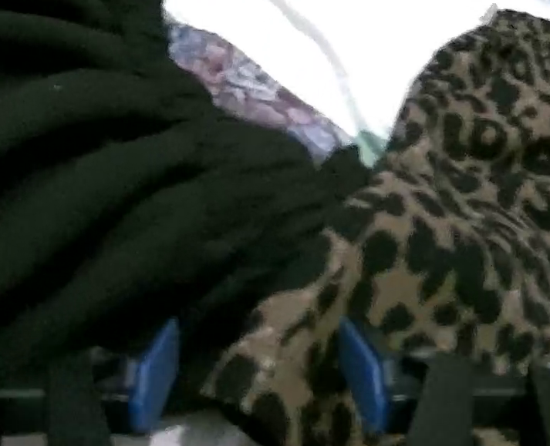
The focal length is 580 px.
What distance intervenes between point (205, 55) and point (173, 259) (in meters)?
0.127

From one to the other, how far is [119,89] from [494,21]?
286mm

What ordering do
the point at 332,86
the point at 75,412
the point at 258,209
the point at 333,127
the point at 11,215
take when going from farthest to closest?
the point at 332,86 > the point at 333,127 > the point at 258,209 > the point at 11,215 > the point at 75,412

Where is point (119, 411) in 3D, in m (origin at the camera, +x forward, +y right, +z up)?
(0.092, -0.027, -0.033)

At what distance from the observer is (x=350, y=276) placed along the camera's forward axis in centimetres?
15.9

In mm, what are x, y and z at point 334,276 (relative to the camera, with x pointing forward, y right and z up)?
(155, 16, -15)

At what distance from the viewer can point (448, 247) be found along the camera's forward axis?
0.177m

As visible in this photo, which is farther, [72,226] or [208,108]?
[208,108]

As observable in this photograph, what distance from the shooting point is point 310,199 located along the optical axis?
0.167 m

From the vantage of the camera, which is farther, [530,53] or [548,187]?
[530,53]

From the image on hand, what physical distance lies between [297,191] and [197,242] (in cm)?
3.8

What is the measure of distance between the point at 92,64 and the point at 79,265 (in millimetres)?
69

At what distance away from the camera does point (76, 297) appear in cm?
12.6

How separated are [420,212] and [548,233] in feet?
0.371

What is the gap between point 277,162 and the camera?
0.556ft

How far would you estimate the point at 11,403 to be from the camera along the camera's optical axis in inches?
3.31

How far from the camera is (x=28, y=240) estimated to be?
119 millimetres

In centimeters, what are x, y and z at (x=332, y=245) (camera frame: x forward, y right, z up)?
(16.0, 1.6, -0.6)

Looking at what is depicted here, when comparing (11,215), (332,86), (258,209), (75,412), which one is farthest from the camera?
(332,86)

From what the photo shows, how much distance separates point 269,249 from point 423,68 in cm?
18.8

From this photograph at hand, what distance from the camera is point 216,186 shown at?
15.3 centimetres

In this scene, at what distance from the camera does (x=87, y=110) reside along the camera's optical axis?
5.41 inches

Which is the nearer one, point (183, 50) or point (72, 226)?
point (72, 226)
